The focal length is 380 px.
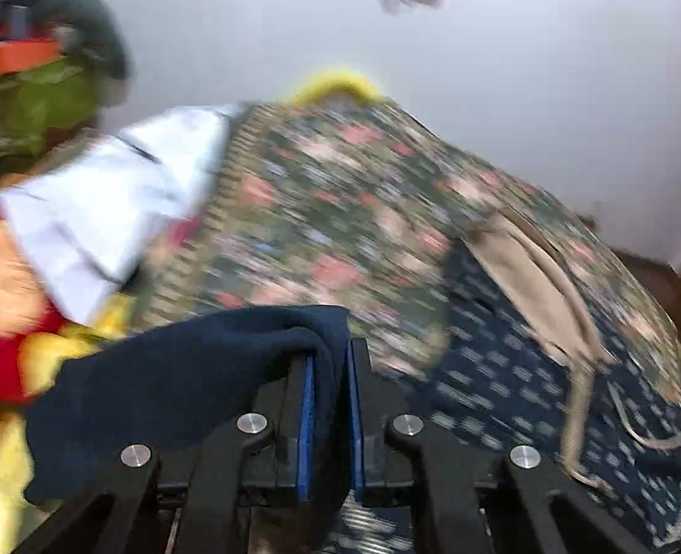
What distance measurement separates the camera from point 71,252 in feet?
1.170

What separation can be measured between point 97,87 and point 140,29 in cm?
30.6

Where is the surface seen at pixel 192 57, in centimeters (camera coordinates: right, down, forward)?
(-54.8, -80.8, 115.6)

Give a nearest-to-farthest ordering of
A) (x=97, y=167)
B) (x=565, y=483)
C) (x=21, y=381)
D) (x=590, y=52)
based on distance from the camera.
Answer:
(x=565, y=483)
(x=21, y=381)
(x=97, y=167)
(x=590, y=52)

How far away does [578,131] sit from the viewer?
1278 millimetres

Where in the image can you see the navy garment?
(183, 388)

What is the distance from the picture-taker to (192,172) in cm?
50.8

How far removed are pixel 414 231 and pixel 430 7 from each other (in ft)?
3.249

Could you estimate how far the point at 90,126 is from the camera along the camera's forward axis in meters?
1.200

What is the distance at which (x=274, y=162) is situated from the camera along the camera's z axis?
0.523 m

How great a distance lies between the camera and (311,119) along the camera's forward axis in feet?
1.989

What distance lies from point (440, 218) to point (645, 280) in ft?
6.068

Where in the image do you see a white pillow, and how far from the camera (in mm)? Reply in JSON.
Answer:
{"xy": [109, 203], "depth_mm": 411}

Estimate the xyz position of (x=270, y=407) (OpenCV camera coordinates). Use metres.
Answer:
(-0.016, 0.031, 0.085)

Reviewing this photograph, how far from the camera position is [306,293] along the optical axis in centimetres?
39.7

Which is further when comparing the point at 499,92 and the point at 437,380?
the point at 499,92

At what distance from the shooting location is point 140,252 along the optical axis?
1.330 feet

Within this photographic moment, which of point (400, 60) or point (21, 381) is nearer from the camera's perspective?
point (21, 381)

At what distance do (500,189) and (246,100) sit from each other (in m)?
1.056
